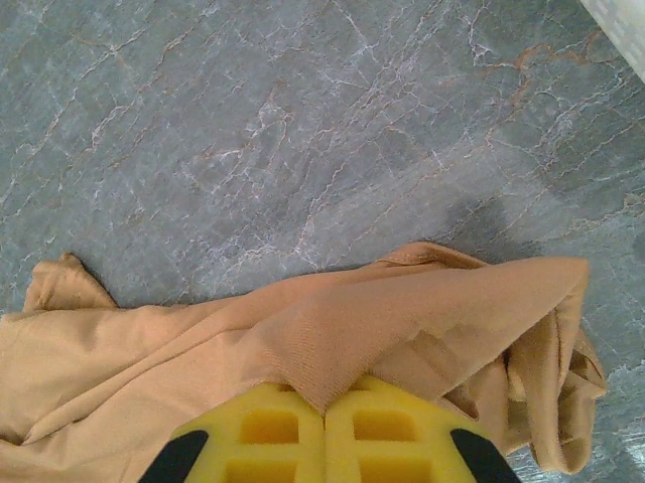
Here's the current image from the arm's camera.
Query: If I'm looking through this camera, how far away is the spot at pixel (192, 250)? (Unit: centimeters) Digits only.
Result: 26.2
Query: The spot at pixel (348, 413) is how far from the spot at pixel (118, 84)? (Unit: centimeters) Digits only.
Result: 29.3
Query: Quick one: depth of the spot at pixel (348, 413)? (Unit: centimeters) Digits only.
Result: 6.9
